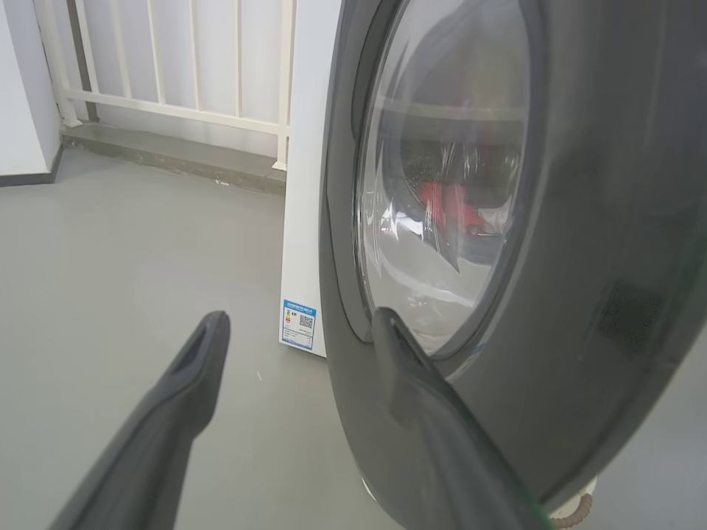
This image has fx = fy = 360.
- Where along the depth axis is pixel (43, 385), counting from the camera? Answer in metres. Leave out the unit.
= 0.591
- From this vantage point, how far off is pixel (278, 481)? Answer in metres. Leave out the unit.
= 0.539
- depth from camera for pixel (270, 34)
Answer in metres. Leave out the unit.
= 1.042
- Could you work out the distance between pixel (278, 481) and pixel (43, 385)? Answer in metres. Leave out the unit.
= 0.467
